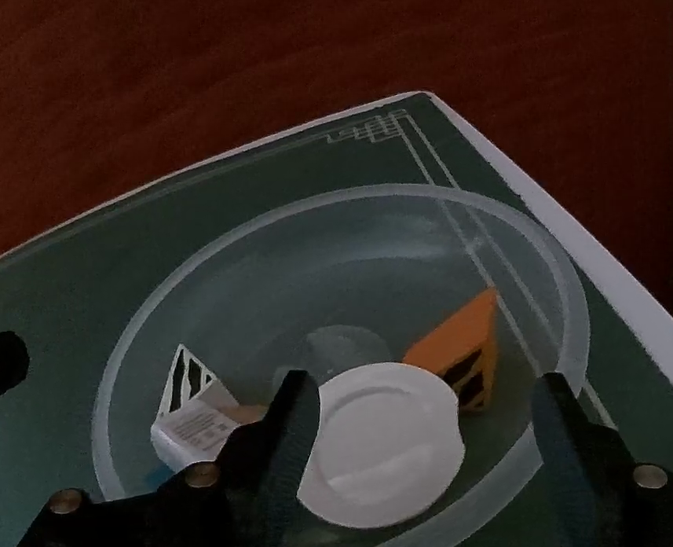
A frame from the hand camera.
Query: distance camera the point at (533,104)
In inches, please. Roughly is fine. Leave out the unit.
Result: 22
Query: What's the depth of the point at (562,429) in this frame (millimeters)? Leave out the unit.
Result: 86
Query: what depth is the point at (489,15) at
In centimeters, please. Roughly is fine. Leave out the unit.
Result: 50
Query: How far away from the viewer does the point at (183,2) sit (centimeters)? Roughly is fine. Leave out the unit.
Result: 47
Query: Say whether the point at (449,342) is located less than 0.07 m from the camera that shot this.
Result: nope
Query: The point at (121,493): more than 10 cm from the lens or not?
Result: yep
